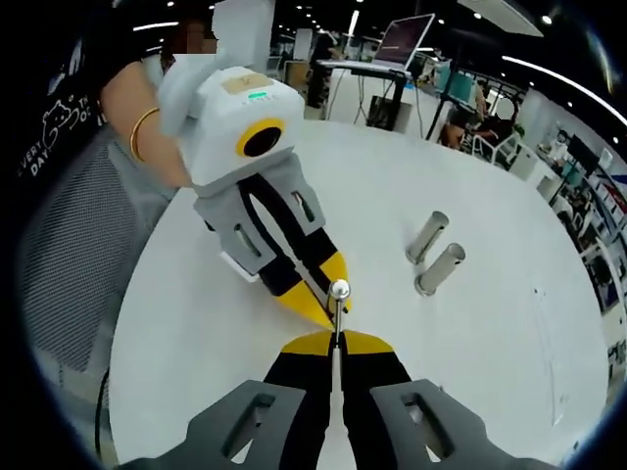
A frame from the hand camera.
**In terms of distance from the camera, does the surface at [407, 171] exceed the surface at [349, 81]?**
No

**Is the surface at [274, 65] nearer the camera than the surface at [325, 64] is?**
No

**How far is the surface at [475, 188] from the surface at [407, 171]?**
Approx. 186 mm

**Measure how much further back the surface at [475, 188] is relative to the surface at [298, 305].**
Approx. 236 mm

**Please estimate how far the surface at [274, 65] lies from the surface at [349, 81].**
Approx. 2242 mm

